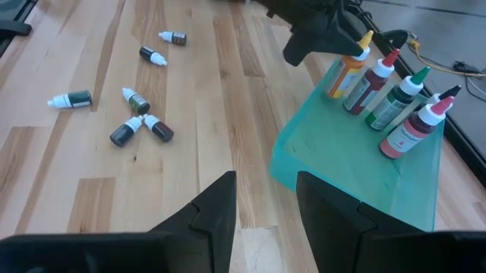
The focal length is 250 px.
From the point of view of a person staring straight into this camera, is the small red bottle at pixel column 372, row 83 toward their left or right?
left
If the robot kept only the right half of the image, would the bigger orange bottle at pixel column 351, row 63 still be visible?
yes
